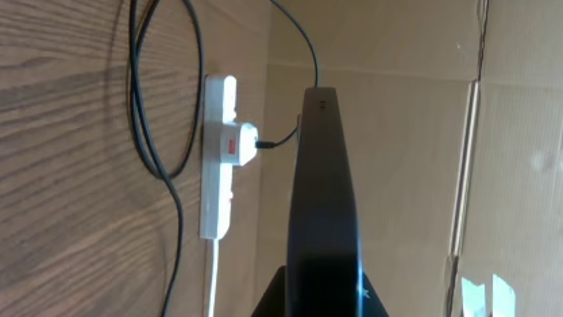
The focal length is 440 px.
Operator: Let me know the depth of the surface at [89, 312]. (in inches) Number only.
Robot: 13.1
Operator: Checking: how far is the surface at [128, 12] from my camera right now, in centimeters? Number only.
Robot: 34.0
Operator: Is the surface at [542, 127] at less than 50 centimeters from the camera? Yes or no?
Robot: No
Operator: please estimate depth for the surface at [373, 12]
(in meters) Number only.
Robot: 0.897
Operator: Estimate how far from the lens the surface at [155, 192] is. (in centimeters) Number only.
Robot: 42.4
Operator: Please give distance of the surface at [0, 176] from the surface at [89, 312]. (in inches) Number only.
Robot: 5.5
